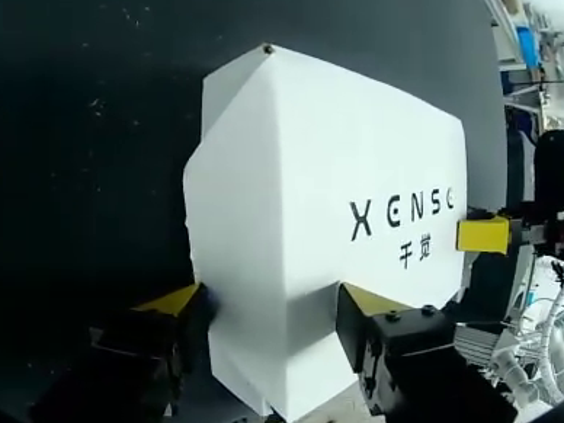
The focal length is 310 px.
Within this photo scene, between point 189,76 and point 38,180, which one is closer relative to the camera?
point 38,180

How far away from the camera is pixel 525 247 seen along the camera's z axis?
1.056m

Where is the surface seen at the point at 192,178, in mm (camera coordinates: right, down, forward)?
(-35, -13, 117)

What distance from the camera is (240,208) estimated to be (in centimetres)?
10.8

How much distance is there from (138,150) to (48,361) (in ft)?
0.316

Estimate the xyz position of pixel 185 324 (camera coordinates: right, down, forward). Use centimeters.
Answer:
(-3.1, 3.8, 9.3)

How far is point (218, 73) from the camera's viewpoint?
110 millimetres

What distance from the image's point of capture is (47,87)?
0.079m

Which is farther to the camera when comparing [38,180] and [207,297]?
[207,297]

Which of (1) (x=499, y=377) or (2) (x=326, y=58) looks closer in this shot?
(2) (x=326, y=58)

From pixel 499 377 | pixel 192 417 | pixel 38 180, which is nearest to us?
pixel 38 180

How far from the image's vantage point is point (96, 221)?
0.322 feet

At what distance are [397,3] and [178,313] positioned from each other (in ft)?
0.935

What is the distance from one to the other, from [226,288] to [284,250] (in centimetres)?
3.1

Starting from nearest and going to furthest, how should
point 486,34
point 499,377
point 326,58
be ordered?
point 326,58 → point 486,34 → point 499,377

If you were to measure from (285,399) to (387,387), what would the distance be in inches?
2.52

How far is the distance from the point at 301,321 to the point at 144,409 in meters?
0.068

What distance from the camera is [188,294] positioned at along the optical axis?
0.347 feet

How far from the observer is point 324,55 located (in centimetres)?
16.1

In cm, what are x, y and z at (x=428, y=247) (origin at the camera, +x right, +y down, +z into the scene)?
(9.6, 2.5, 18.5)

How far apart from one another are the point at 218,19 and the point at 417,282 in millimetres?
184

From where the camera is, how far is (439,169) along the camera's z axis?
0.623 feet

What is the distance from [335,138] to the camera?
0.379 feet
